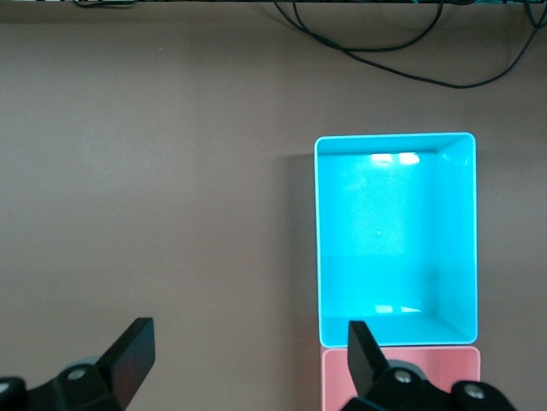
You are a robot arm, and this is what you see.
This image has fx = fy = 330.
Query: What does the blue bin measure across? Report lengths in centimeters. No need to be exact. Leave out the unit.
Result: 25
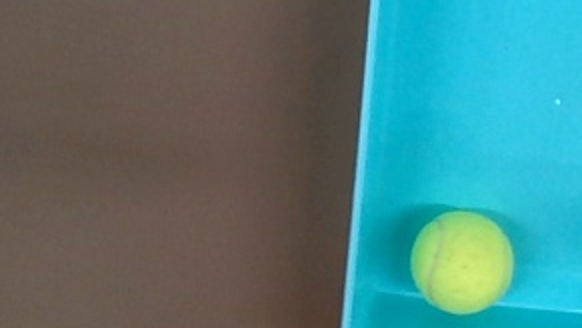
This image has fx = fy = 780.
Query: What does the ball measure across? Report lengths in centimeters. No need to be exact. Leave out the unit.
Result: 6
